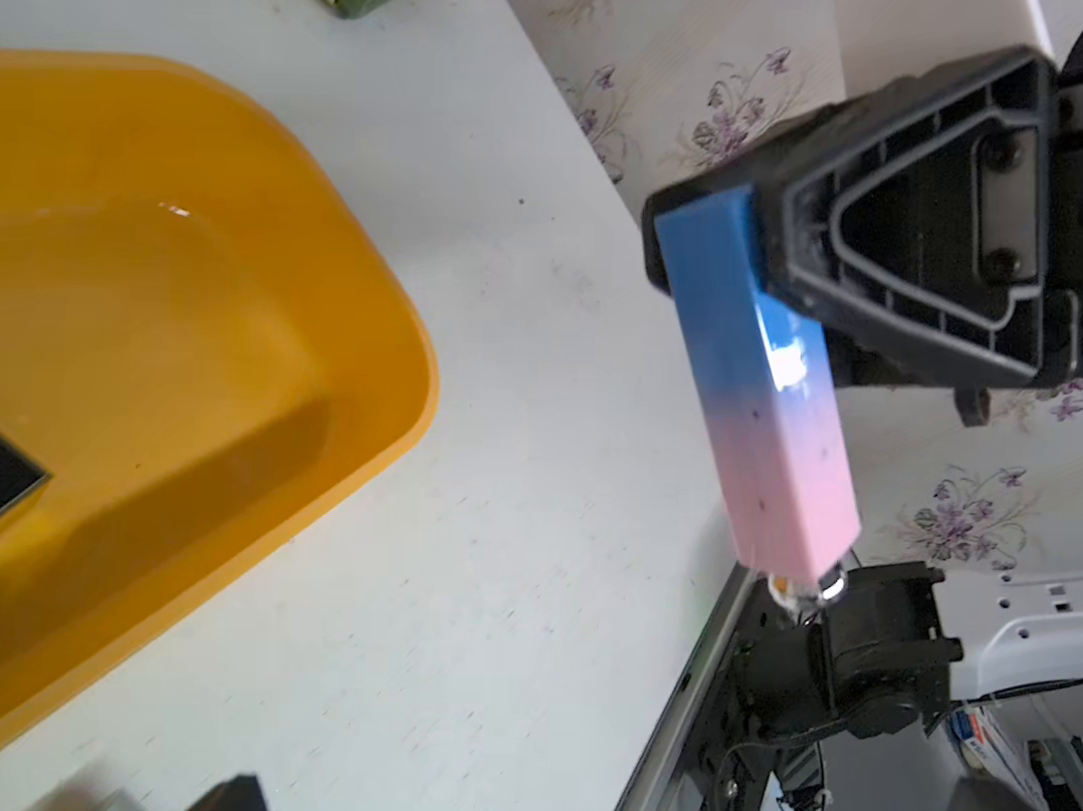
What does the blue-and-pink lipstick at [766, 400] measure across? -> From the image, the width of the blue-and-pink lipstick at [766, 400] is estimated at 2.5 cm.
